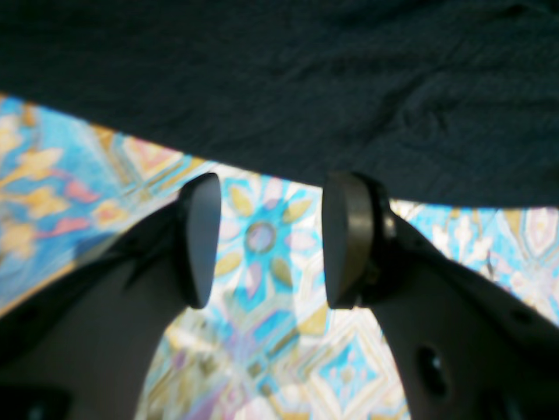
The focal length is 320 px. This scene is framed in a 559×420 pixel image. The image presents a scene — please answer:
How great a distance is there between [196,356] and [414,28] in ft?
0.720

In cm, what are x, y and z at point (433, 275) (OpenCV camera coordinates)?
(3.4, 1.4, 6.9)

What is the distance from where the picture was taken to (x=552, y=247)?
211mm

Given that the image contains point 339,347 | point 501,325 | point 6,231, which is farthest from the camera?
point 339,347

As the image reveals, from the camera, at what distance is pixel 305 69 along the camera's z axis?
0.566ft

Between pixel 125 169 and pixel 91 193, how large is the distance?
0.72 inches

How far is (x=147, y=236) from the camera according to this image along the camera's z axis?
0.271ft

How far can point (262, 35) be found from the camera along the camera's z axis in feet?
0.552

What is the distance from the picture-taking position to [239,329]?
6.22 inches

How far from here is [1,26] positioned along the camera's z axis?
14.0cm

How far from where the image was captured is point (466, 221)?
0.196m

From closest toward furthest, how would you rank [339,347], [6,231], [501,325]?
[501,325] < [6,231] < [339,347]

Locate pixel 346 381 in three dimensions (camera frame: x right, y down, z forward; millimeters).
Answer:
(36, 93, 170)

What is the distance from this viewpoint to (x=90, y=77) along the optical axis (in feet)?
0.486

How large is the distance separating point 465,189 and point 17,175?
0.239 metres

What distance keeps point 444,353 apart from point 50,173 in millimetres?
164

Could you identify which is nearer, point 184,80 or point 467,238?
point 184,80

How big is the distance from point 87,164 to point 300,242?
109mm

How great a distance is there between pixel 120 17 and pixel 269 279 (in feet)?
0.484

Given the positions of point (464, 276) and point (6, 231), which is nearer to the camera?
point (464, 276)

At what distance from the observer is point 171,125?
6.12 inches

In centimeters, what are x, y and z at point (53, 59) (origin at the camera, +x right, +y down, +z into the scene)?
(-10.3, -6.9, 14.5)

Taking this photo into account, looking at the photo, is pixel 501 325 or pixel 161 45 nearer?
pixel 501 325
